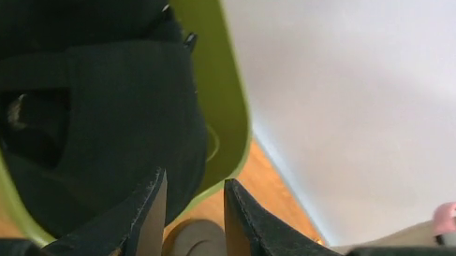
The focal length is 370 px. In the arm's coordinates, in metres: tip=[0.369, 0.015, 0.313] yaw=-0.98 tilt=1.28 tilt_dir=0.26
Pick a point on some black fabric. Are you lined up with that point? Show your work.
Black fabric: pixel (68, 28)
Going straight down, the gripper lands at: (96, 194)
Error right in the image ≈ -0.018 m
Error up in the image ≈ 0.101 m
Image right, in the arm's axes = (cos(yaw), sin(yaw)) = (cos(-0.98), sin(-0.98)) = (0.557, -0.830)
Image up, in the arm's axes = (-sin(yaw), cos(yaw)) = (0.830, 0.557)
Move = error right × image right + error up × image up = -0.018 × (0.557, -0.830) + 0.101 × (0.830, 0.557) = (0.074, 0.071) m
Target = tip + move = (0.369, 0.015) + (0.074, 0.071) = (0.443, 0.086) m
Distance to move = √(0.074² + 0.071²) = 0.103 m
Lined up (within 0.02 m)? 0.103 ≥ 0.02, so no
